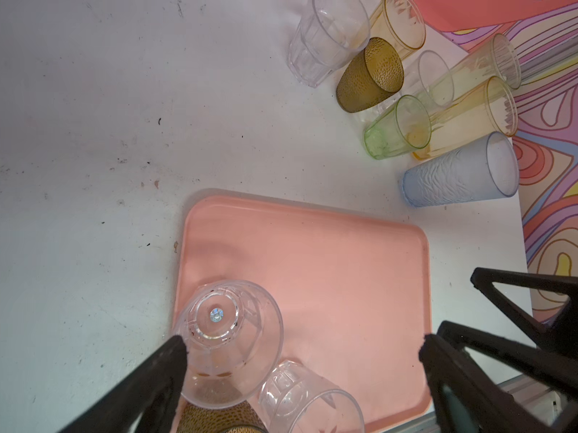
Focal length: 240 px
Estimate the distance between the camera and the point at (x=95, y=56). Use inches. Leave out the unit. 9.9
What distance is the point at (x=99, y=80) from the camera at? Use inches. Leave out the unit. 9.9
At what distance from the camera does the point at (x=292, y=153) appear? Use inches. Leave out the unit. 13.0
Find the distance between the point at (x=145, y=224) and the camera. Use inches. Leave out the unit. 10.0
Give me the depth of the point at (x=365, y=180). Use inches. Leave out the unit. 14.9
